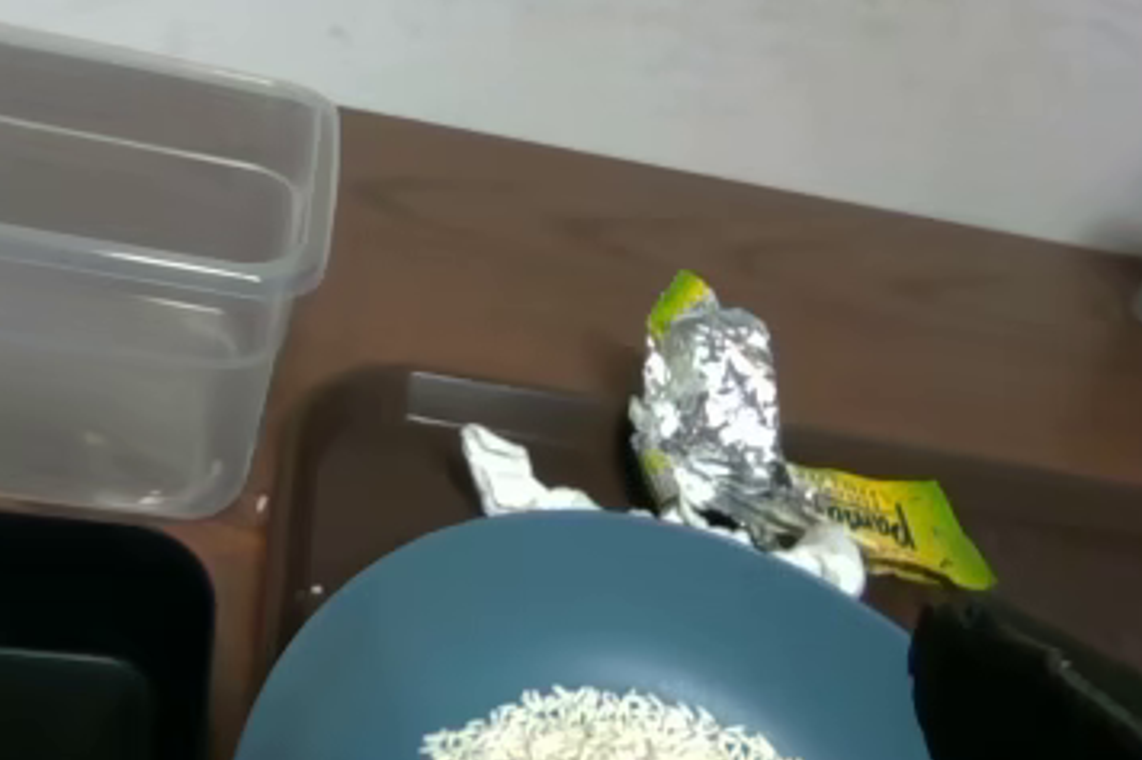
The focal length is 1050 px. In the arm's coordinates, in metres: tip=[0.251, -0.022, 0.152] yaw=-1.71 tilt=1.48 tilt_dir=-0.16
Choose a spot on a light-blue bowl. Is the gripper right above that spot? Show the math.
Light-blue bowl: pixel (518, 604)
Spot straight below the gripper: below the image
Offset right in the image ≈ 0.059 m
Offset up in the image ≈ 0.133 m
Image right, in the arm's axes = (cos(yaw), sin(yaw)) = (cos(-1.71), sin(-1.71)) = (-0.139, -0.990)
Image up, in the arm's axes = (-sin(yaw), cos(yaw)) = (0.990, -0.139)
Move = offset right × image right + offset up × image up = 0.059 × (-0.139, -0.990) + 0.133 × (0.990, -0.139) = (0.123, -0.077) m
Goal = tip + move = (0.251, -0.022) + (0.123, -0.077) = (0.374, -0.099) m
Distance to move = √(0.123² + (-0.077)²) = 0.145 m
Lined up (within 0.02 m)? 0.145 ≥ 0.02, so no
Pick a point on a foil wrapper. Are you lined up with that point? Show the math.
Foil wrapper: pixel (710, 440)
Spot straight below the gripper: below the image
Offset right in the image ≈ 0.133 m
Offset up in the image ≈ 0.219 m
Image right, in the arm's axes = (cos(yaw), sin(yaw)) = (cos(-1.71), sin(-1.71)) = (-0.139, -0.990)
Image up, in the arm's axes = (-sin(yaw), cos(yaw)) = (0.990, -0.139)
Move = offset right × image right + offset up × image up = 0.133 × (-0.139, -0.990) + 0.219 × (0.990, -0.139) = (0.198, -0.162) m
Goal = tip + move = (0.251, -0.022) + (0.198, -0.162) = (0.449, -0.184) m
Distance to move = √(0.198² + (-0.162)²) = 0.256 m
Lined up (within 0.02 m)? 0.256 ≥ 0.02, so no
